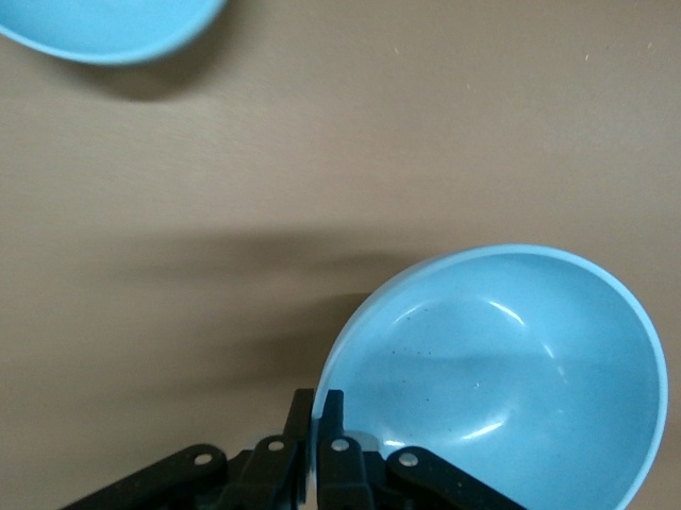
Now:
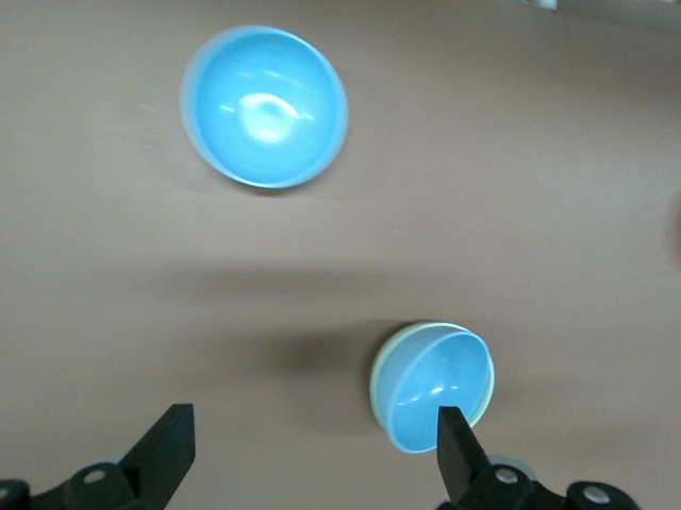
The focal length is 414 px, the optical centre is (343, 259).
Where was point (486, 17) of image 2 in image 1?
out of view
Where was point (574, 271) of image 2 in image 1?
[639, 202]
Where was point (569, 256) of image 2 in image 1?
[633, 179]
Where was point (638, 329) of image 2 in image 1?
out of view
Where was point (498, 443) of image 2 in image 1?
hidden
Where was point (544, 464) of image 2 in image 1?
hidden
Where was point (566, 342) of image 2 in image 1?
hidden
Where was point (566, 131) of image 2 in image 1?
out of view
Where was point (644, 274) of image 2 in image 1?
out of view
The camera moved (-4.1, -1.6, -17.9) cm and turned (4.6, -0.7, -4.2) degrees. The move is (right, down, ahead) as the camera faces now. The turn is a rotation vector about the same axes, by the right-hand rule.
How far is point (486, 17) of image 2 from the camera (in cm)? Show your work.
Same point in image 1: out of view, so can't triangulate
Depth ≈ 43.4 cm
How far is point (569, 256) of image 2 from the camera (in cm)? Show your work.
Same point in image 1: (633, 179)
Lens distortion: small
With the camera's turn undone = (633, 179) rotated by (-4.6, 0.7, 4.2) degrees = (641, 234)
Disparity in x = 641 − 569 = 72 px
Pixels from centre = 641 − 343 = 298 px
Depth = (focal length × move right − pixels from centre × move ahead) / disparity = (414 × (-4.1) − 298 × (-17.9)) / 72 = (-1697.4 − (-5334.2)) / 72 = 3636.8 / 72 = 50.5 cm
